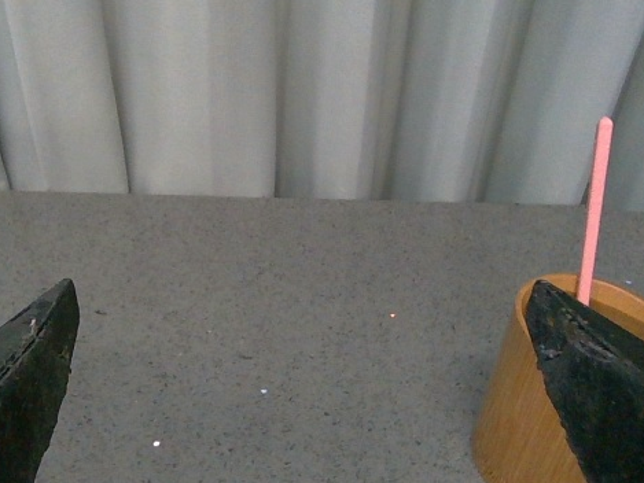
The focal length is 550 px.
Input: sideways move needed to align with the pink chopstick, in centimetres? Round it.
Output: Right: 20 centimeters.
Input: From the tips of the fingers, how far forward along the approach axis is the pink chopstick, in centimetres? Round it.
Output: 21 centimeters.
